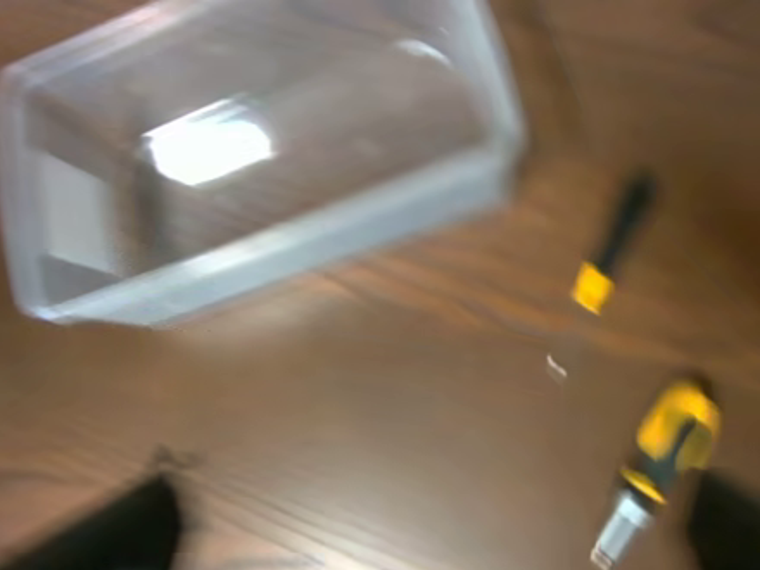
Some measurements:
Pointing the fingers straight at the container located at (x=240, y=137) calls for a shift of 156 mm left and 10 mm up.
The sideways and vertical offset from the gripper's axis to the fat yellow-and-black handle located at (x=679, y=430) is 143 mm right and 127 mm down.
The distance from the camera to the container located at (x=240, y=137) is 453 mm.
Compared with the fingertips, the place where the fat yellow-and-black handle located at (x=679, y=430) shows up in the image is higher.
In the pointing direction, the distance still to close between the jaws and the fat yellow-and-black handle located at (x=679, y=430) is 194 mm.
